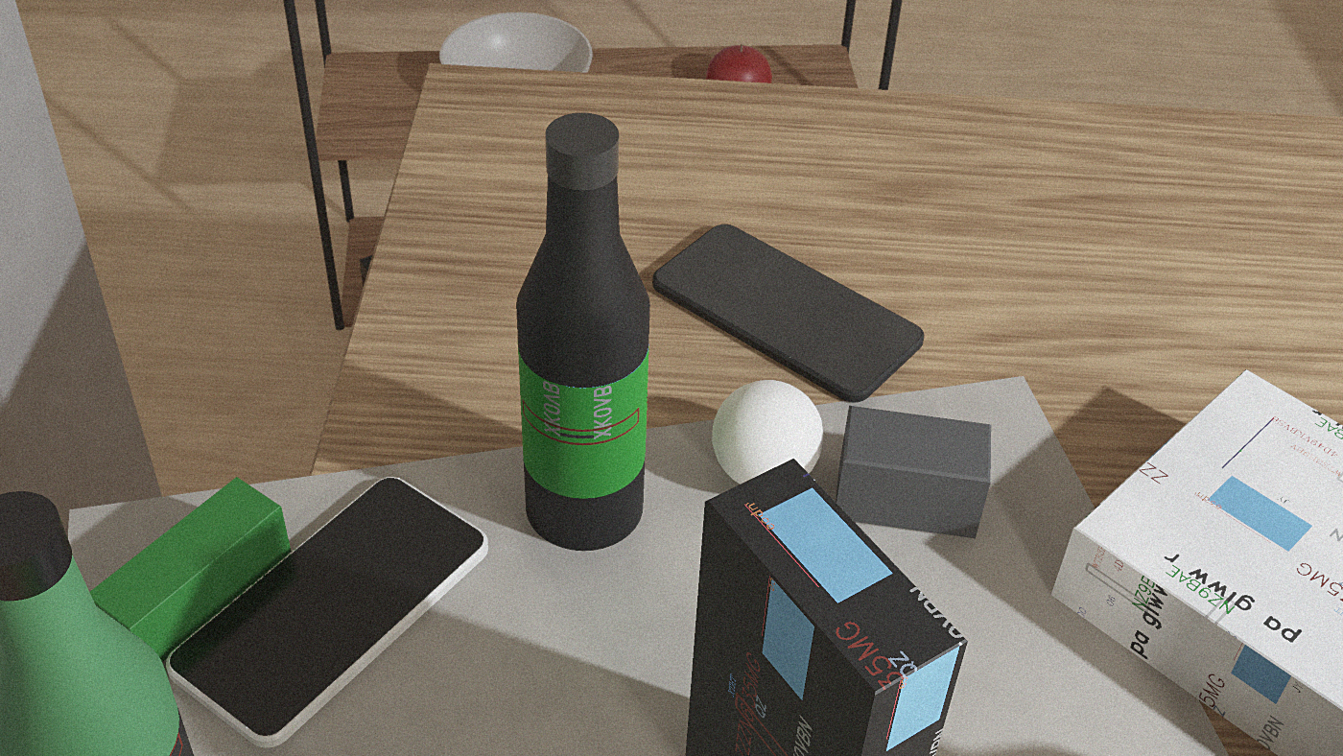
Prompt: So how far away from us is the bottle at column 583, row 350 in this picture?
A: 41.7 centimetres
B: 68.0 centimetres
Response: B

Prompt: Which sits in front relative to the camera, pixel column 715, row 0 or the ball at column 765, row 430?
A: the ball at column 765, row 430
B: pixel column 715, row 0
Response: A

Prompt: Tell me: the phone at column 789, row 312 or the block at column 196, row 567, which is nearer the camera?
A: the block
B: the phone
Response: A

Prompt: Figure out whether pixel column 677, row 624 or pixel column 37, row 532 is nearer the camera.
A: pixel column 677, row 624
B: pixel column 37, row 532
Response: B

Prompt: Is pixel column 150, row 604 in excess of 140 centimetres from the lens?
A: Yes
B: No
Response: B

